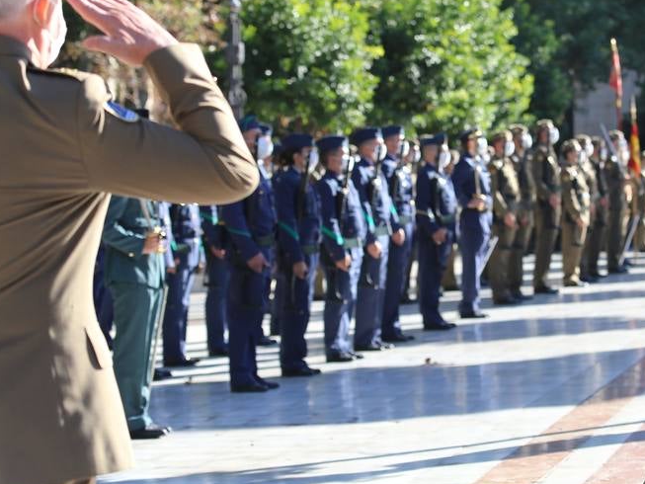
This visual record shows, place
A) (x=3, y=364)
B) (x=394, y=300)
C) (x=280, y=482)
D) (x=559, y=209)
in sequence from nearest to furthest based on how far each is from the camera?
(x=3, y=364)
(x=280, y=482)
(x=394, y=300)
(x=559, y=209)

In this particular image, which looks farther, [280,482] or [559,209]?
[559,209]

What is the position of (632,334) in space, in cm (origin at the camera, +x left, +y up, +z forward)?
(-302, -90, 1667)

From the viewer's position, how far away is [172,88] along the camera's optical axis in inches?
146

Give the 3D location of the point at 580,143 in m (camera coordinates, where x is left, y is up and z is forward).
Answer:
(-3.66, 1.40, 24.33)

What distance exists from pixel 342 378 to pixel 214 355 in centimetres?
261

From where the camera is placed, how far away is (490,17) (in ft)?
101

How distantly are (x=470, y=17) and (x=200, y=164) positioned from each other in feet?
86.6

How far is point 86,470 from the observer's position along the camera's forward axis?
3.66m

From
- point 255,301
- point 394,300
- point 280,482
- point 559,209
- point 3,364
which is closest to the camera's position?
point 3,364

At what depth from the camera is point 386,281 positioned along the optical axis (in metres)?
17.4

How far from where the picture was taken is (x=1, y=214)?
3.65m

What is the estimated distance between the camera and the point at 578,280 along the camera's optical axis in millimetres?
24113

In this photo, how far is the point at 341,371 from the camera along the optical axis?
48.3ft

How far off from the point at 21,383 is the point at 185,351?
1273 cm

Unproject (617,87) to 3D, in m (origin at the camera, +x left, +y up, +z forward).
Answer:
(-5.19, 2.72, 30.03)

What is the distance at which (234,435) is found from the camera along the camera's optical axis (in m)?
11.2

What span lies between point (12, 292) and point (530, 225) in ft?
61.4

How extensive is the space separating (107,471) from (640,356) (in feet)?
37.4

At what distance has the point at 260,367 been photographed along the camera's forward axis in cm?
1542

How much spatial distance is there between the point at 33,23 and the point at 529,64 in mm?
36621

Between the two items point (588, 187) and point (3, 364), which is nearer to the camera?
point (3, 364)

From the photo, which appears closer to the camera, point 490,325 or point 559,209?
point 490,325
